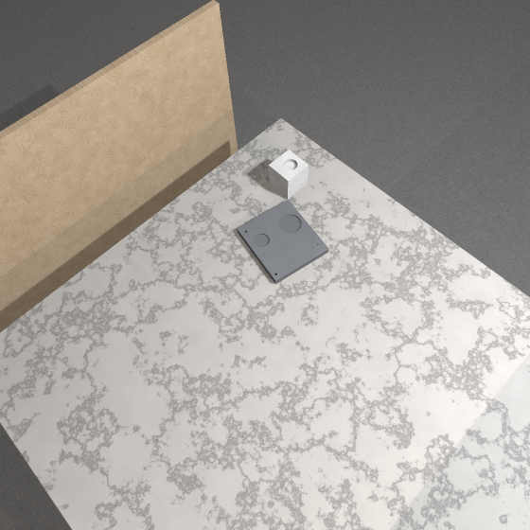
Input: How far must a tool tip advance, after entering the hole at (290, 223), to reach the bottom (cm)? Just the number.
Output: 0.4
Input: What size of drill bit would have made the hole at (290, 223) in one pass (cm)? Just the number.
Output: 5.3
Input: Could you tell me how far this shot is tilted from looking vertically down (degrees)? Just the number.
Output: 28
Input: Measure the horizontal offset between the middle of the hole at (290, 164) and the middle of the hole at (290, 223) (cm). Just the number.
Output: 13.1
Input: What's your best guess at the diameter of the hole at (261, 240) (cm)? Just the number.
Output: 3.7
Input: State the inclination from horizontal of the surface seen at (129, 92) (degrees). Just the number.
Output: 90
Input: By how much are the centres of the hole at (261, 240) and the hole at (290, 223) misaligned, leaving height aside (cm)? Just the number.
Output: 8.1
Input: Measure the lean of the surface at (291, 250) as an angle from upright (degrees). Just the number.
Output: 90
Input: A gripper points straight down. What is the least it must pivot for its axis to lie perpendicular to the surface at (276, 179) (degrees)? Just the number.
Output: 89
